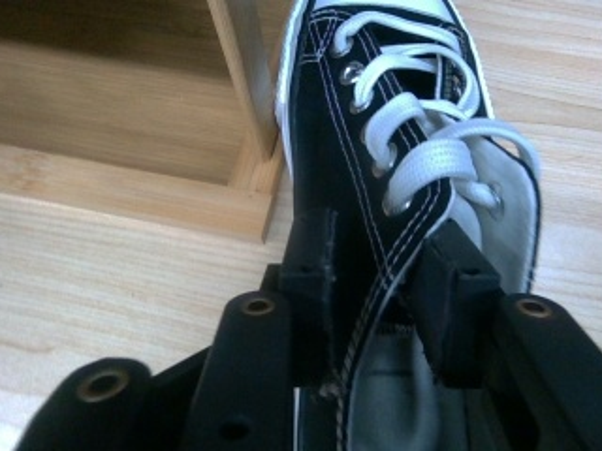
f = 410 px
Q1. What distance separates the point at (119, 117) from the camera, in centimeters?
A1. Its depth is about 20.6 cm.

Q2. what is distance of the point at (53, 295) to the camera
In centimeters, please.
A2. 17.8 cm from the camera.

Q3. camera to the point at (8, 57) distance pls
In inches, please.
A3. Depth: 8.8 in.

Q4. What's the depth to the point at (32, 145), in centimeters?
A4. Approximately 20.4 cm.

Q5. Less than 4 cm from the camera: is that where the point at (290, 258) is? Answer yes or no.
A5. No

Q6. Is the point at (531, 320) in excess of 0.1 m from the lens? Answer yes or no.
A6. No

